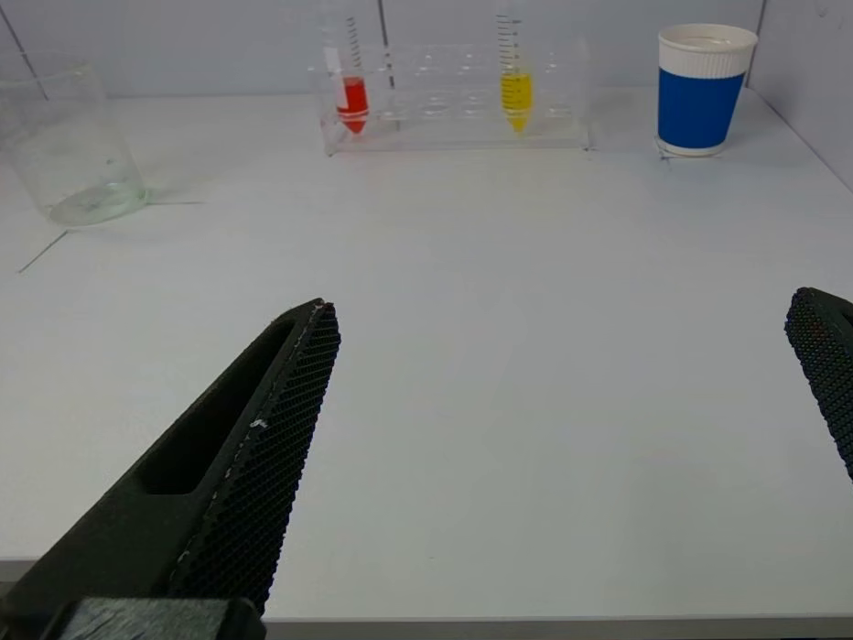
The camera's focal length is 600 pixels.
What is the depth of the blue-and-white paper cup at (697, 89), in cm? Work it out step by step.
True size ≈ 6.2 cm
Endpoints: (659, 89), (739, 90)
Size in pixels = sqrt((739 - 659)^2 + (90 - 89)^2) = 80 px
Depth = focal length * true size / size in pixels = 600 * 6.2 / 80 = 46.5 cm
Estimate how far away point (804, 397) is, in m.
0.29
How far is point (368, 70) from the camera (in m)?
0.66
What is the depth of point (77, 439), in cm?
28.1
